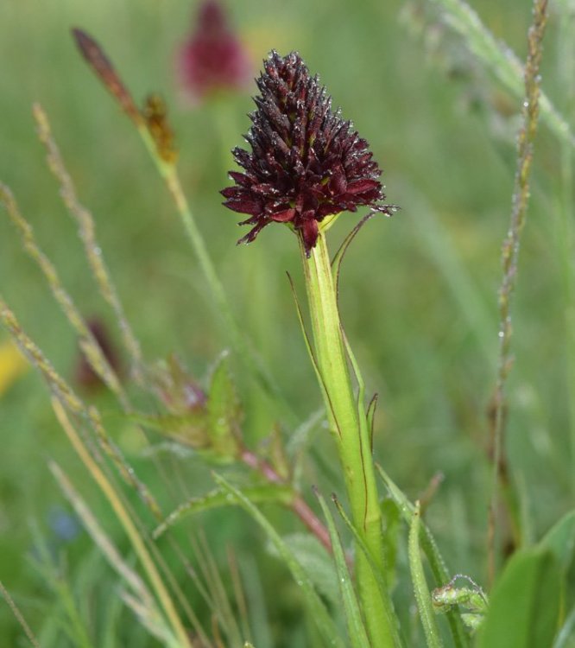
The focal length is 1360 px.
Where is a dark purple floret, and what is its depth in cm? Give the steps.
Pixel: (300, 156)
Opposite edges: (274, 51), (313, 246)
Span in pixels = sqrt((313 - 274)**2 + (246 - 51)**2) = 199 px
Physical span ~ 2.2 cm
Depth = focal length * physical span / span in pixels = 1360 * 2.2 / 199 = 15.0 cm
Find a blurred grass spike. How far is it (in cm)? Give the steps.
Pixel: (172, 181)
Opposite edges: (75, 28), (289, 419)
Span in pixels = sqrt((289 - 75)**2 + (419 - 28)**2) = 446 px
Physical span ~ 6.4 cm
Depth = focal length * physical span / span in pixels = 1360 * 6.4 / 446 = 19.5 cm
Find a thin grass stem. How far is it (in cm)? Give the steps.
Pixel: (87, 238)
Opposite edges: (35, 104), (142, 378)
Span in pixels = sqrt((142 - 35)**2 + (378 - 104)**2) = 294 px
Physical span ~ 4.1 cm
Depth = focal length * physical span / span in pixels = 1360 * 4.1 / 294 = 19.0 cm
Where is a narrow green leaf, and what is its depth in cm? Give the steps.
Pixel: (310, 346)
Opposite edges: (287, 272), (336, 422)
Span in pixels = sqrt((336 - 287)**2 + (422 - 272)**2) = 158 px
Physical span ~ 1.7 cm
Depth = focal length * physical span / span in pixels = 1360 * 1.7 / 158 = 14.6 cm
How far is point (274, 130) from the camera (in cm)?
14.7
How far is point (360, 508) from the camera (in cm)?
14.8
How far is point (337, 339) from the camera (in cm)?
14.7
